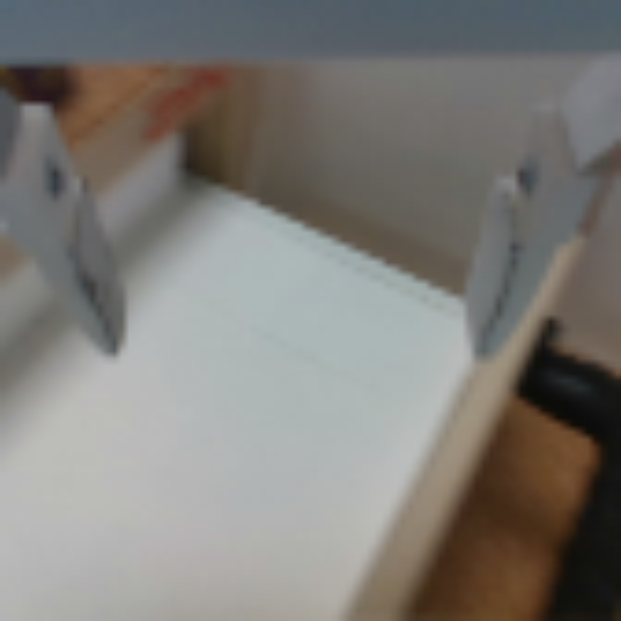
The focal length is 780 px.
Estimate the camera's range to pixel (144,77). Measure in m. Digits only.
0.364
Given pixel (395,247) and pixel (284,484), return the one farther from the camera.
pixel (395,247)
Is pixel (550,299) less than 0.2 m away from where the picture was taken? Reply YES or NO.
NO
What is the distance between the camera and pixel (247,425)? Measure in m. Digits only.
0.386
Please report the distance between the lens and pixel (255,299). Measure in m. Digits only.
0.437
